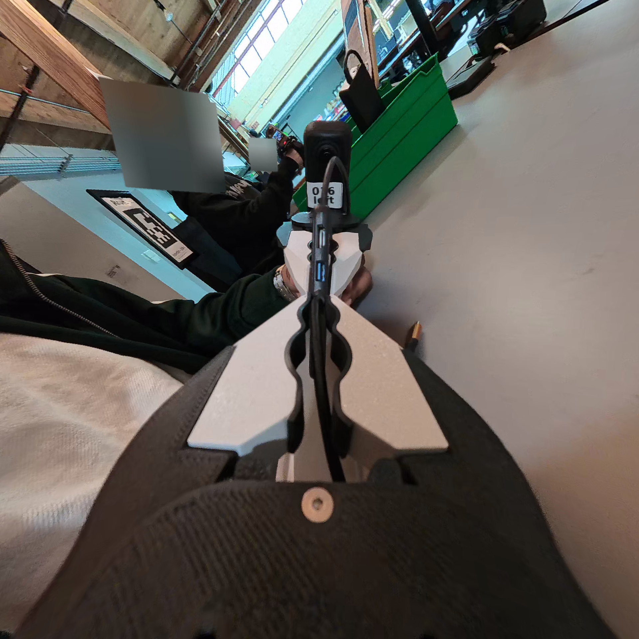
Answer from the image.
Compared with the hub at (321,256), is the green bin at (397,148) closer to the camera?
no
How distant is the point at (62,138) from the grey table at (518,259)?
As the crow flies, the grey table at (518,259) to the point at (62,138) is 6.17 meters.
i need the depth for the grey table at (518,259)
By my estimate, the grey table at (518,259) is 0.19 meters from the camera.
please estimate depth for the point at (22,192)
The point at (22,192) appears at a camera distance of 3.21 meters.
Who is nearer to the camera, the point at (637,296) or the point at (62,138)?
Depth-wise, of the point at (637,296) and the point at (62,138), the nearer is the point at (637,296).
